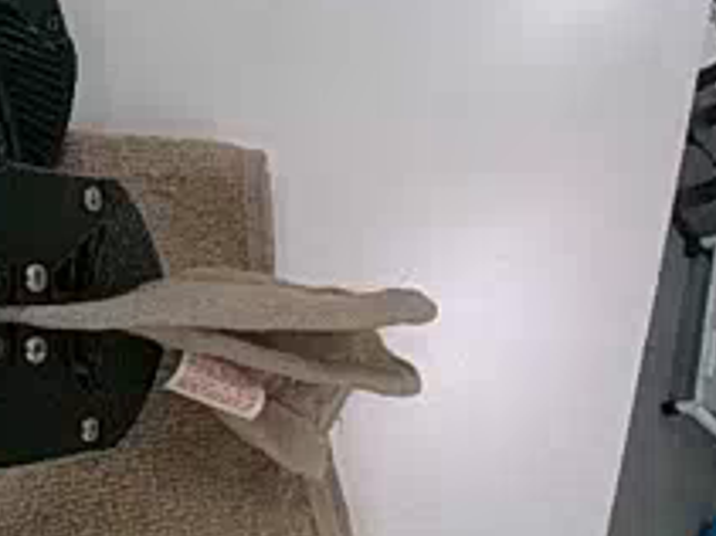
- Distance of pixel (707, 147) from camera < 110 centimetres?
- Nope
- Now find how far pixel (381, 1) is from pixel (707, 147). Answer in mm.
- 2069 millimetres
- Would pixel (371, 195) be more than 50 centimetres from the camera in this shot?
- Nope
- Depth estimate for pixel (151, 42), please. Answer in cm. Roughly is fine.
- 30 centimetres
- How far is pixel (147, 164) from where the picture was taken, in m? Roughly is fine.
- 0.25 metres
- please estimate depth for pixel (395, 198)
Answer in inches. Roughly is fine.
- 14 inches
